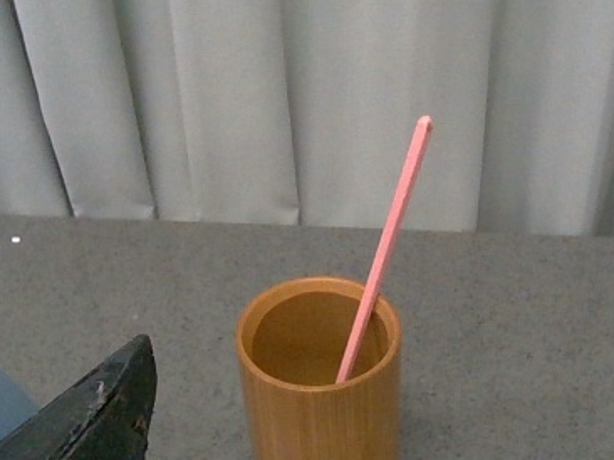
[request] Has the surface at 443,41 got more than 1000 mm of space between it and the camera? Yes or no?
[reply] no
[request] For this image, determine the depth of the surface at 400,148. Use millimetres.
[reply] 592
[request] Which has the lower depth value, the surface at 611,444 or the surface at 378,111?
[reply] surface at 611,444
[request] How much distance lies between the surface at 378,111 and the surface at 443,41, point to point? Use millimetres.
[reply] 86
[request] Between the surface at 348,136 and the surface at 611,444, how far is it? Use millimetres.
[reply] 332
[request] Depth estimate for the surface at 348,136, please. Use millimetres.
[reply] 606
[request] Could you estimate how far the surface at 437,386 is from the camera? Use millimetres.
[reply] 465
